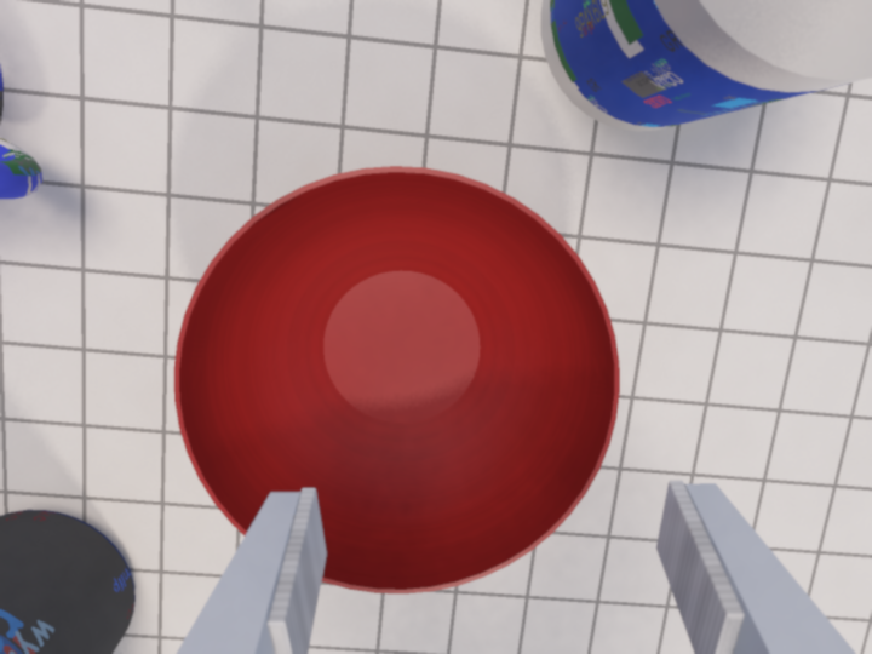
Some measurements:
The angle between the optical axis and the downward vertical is 12 degrees.
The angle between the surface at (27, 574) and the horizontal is 90 degrees.
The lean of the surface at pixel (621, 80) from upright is 0 degrees.
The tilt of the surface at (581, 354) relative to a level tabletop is 70 degrees.
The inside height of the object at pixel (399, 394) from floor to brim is 5.3 cm.
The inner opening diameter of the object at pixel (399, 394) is 11.7 cm.
